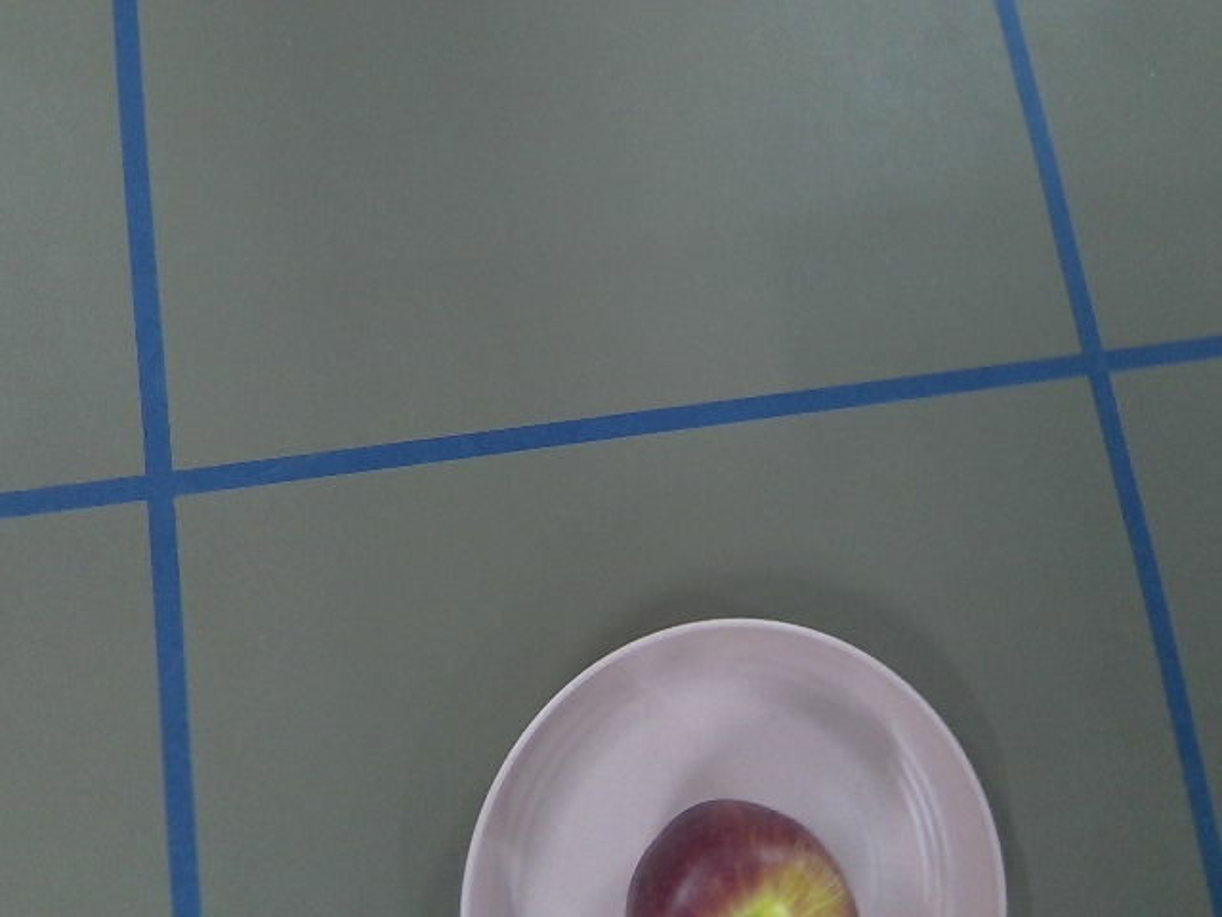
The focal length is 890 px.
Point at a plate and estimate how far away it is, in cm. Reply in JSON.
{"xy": [774, 715], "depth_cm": 35.6}
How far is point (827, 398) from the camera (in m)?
0.387
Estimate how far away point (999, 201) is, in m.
0.411
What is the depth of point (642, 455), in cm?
37.4
